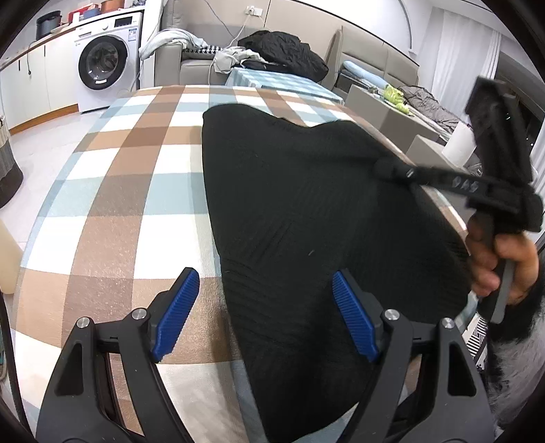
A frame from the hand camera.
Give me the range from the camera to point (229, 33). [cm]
Roughly 172.3 cm.

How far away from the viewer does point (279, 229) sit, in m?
Roughly 0.190 m.

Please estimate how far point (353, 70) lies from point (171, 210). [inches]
Roughly 142.5 in.

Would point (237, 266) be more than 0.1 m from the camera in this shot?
Yes.

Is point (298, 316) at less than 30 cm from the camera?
Yes.

